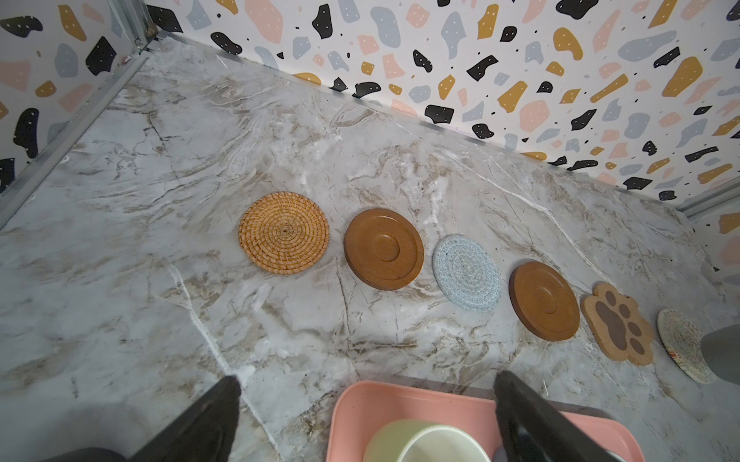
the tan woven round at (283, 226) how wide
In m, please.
Maybe 0.104 m.
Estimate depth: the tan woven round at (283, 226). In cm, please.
Its depth is about 32.4 cm.
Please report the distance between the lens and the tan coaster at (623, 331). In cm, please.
It's about 39.5 cm away.
